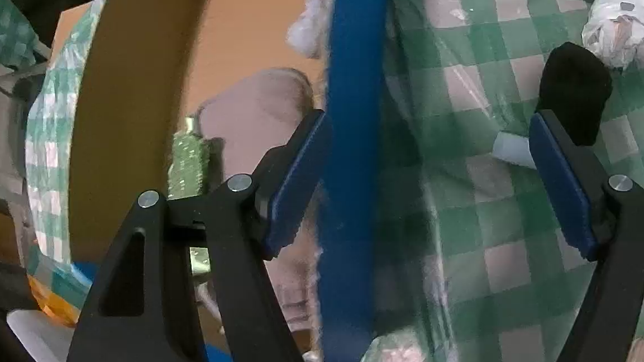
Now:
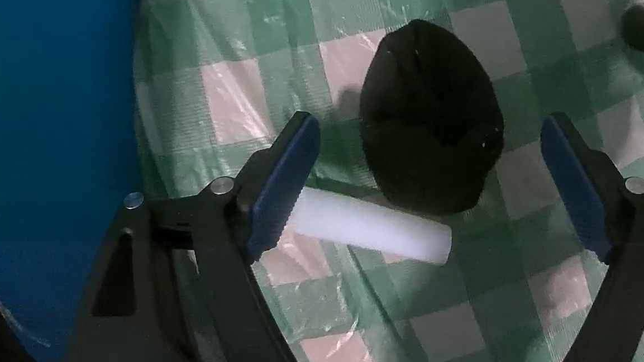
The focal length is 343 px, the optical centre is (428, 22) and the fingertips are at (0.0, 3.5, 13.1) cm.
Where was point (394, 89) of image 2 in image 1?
[564, 72]
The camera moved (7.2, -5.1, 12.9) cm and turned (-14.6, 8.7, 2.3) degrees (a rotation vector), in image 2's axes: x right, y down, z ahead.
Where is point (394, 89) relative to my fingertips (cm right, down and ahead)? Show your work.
Same point in image 1: (564, 72)
Lens distortion: too large to triangulate
Depth ≈ 11.2 cm
Right of the camera = (x − centre x) × depth ÷ focal length = (394 − 428) × 11.2 ÷ 343 = -1.1 cm
Down from the camera = (y − centre y) × depth ÷ focal length = (89 − 22) × 11.2 ÷ 343 = 2.2 cm
Offset = (right, down, depth) − fingertips = (-1.1, 2.2, 11.2) − (0.0, 3.5, 13.1) = (-1.1, -1.3, -1.9) cm
Between the fingers? maybe
